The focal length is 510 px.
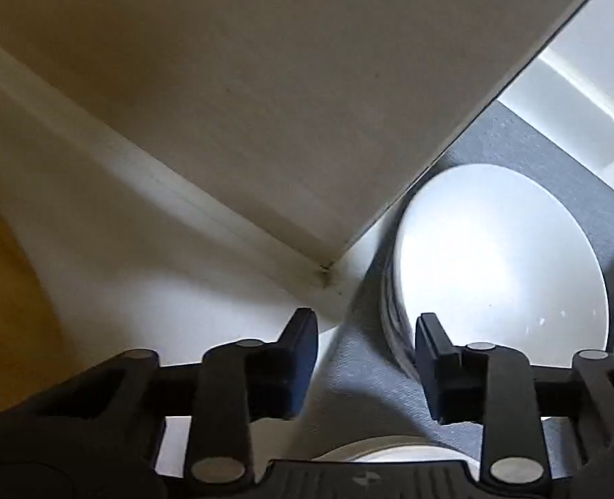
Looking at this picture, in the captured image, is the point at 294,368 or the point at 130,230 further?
the point at 130,230

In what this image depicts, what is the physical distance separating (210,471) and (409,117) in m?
0.081

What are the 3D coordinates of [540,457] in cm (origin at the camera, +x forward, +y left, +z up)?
(6.2, -3.2, -3.0)

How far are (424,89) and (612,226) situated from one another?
28.4 cm

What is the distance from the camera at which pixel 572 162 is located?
312mm

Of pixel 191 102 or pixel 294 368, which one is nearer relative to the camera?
pixel 294 368

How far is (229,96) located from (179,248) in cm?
8.7

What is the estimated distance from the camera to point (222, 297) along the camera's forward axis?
217 millimetres

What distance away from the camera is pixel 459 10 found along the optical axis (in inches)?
3.10

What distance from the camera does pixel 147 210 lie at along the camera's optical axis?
0.616 ft

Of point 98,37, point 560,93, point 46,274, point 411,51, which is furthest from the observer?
point 560,93

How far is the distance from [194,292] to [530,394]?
16.6 cm

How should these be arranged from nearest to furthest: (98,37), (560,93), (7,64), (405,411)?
(98,37) < (7,64) < (405,411) < (560,93)

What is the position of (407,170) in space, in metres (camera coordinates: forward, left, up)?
(0.121, -0.024, 0.019)

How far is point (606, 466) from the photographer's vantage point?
0.054 metres

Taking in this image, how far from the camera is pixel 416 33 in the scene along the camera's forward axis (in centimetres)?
8.7

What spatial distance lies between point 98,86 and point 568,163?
0.295m

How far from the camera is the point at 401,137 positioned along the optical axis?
0.112 m

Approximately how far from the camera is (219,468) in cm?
6.6

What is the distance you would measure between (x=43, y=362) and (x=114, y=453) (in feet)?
0.468

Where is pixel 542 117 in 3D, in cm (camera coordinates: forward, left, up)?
(31.6, -16.2, 9.0)

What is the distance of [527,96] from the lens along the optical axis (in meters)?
0.310

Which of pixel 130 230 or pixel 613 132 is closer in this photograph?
pixel 130 230
